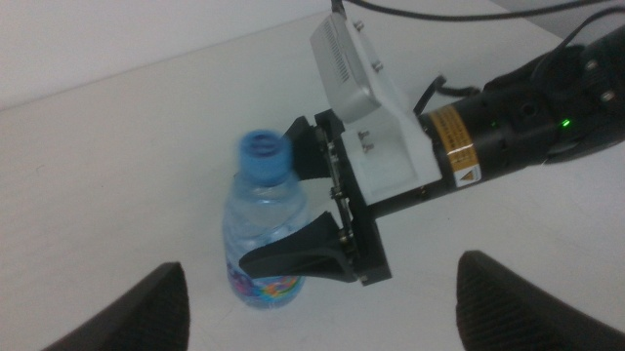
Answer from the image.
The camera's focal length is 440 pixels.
Query: In the direction the gripper is pointing, how far off is the bottle at (262, 239)? Round it. Reply in plain English.
Result: 15 centimeters along the approach axis.
Query: Left or right: which way must the jaws travel to line up with the bottle at (262, 239)? Reply in plain English.
Result: Left, I think.
